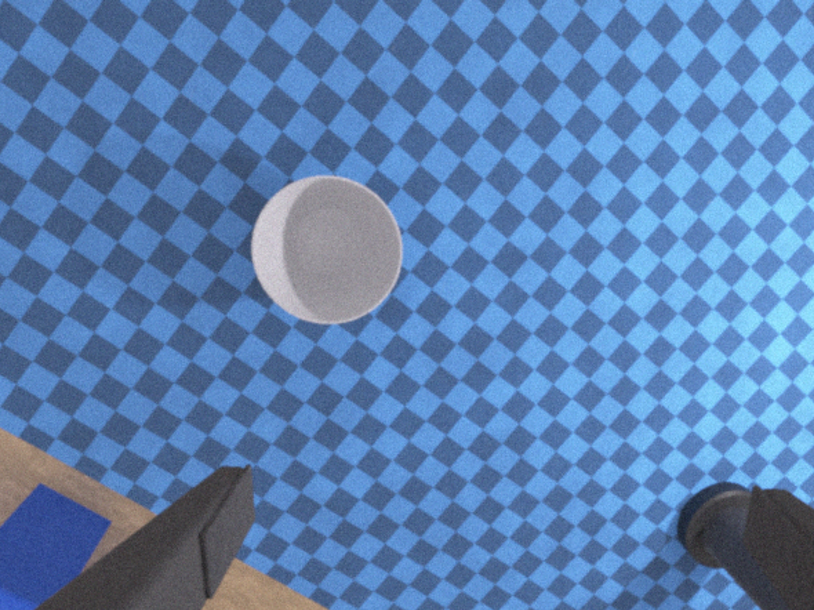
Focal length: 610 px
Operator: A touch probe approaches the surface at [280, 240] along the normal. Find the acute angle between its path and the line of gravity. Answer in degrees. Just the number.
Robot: 52
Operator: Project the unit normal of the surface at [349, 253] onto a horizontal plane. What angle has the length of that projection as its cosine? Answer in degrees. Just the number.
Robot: 90
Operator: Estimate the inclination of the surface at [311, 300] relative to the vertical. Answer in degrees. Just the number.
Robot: 27
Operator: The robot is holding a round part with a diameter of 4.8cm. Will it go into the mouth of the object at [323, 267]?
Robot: Yes
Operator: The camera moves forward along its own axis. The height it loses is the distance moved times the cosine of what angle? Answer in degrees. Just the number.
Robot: 15
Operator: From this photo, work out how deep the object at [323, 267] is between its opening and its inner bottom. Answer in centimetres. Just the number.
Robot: 5.3
